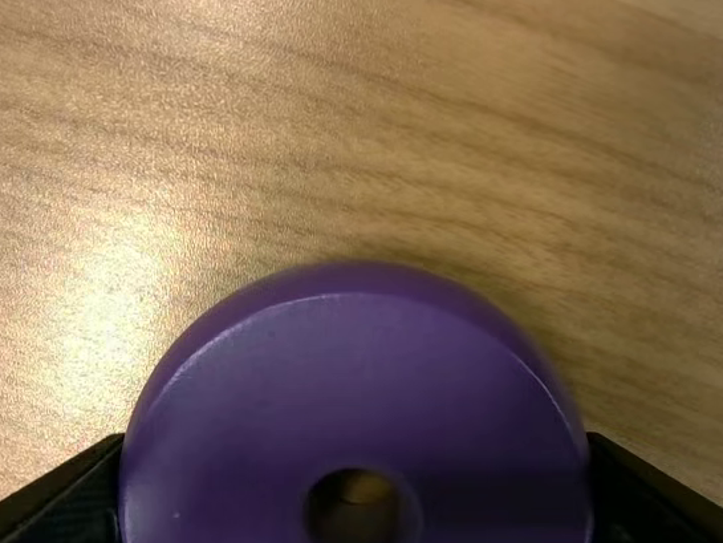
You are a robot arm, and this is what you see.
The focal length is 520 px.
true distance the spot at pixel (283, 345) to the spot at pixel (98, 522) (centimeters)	3.1
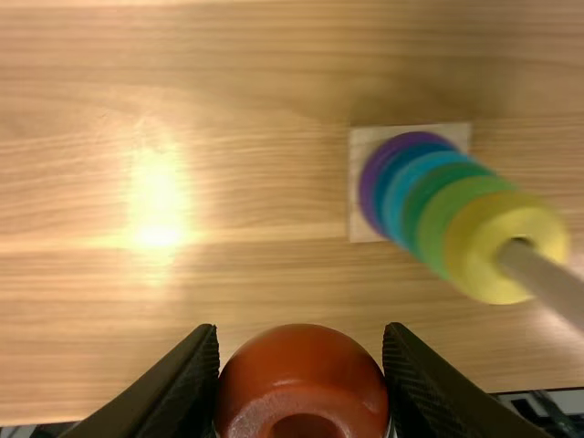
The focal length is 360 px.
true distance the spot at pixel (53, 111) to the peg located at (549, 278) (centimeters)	29.5
